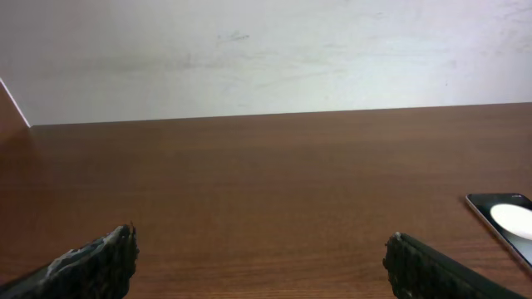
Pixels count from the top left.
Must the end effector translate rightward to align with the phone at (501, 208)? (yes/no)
Yes.
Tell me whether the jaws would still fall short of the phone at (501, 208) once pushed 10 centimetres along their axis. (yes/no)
Yes.
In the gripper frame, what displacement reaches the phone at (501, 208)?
Right: 28.6 centimetres; down: 13.5 centimetres; forward: 19.0 centimetres.
